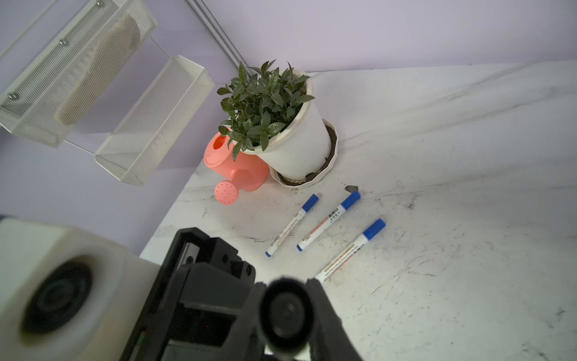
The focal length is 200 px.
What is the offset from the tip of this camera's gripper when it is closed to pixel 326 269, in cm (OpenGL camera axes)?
(6.3, -8.2, -21.4)

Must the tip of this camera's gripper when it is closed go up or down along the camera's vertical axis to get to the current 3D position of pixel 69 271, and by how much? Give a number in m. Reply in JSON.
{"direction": "up", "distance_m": 0.023}

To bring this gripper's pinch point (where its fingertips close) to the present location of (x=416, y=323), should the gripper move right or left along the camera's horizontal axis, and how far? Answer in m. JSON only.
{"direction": "right", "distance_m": 0.157}

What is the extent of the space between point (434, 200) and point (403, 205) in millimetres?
39

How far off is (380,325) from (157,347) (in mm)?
266

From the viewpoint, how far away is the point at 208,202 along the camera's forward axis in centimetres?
56.4

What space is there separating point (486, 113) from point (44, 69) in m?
0.821

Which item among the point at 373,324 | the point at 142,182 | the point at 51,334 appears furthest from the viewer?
the point at 142,182

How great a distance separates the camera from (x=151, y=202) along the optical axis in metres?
0.654

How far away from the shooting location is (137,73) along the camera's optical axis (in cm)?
53.8

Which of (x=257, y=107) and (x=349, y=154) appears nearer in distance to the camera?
(x=257, y=107)

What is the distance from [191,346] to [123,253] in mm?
53

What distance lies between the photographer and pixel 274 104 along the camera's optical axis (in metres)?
0.308

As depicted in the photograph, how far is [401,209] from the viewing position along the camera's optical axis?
304 mm

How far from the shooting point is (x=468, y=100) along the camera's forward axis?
1.046 feet

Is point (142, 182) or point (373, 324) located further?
point (142, 182)

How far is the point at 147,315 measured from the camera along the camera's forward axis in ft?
0.356

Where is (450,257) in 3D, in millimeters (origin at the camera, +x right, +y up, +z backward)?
(207, -94, -252)

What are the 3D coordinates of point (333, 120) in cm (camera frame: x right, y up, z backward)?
(10.8, 11.6, -45.0)

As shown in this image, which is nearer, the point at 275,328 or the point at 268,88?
the point at 275,328

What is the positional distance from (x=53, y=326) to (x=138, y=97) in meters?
0.639

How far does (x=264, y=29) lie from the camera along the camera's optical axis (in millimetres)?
544

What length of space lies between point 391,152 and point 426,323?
9.03 inches

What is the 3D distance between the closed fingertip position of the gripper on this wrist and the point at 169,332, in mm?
59

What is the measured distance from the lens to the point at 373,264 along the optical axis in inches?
11.48

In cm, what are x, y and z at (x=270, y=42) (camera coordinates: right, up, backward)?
(-4.2, 35.3, -57.3)

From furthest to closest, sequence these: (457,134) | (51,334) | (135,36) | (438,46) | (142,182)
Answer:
(142,182) → (135,36) → (438,46) → (457,134) → (51,334)
